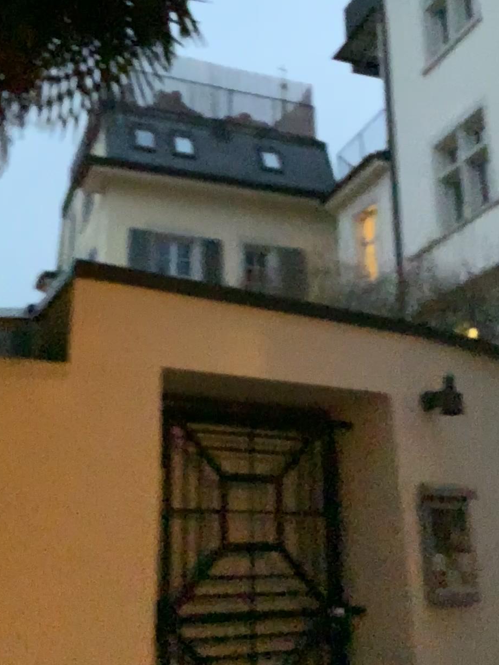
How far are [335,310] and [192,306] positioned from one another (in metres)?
0.91

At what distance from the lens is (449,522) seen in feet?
15.1

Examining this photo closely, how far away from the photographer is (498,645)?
4558mm

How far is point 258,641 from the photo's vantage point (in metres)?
4.39

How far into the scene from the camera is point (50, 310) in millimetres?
3801

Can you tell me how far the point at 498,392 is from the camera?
490 centimetres

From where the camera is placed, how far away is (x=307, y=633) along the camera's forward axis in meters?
4.57

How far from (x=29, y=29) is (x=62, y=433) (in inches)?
62.2

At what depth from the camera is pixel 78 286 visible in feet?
12.7

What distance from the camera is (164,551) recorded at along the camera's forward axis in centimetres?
423

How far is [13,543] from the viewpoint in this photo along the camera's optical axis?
343 centimetres

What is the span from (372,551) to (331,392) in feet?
2.84

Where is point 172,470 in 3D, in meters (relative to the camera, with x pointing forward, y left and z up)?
(4.35, 0.37, -0.66)

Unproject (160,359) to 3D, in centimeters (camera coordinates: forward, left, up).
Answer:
(392, 39, -12)

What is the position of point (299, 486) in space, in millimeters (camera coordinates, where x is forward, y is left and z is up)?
(4724, -264, -812)

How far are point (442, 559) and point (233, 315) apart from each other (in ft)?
5.44
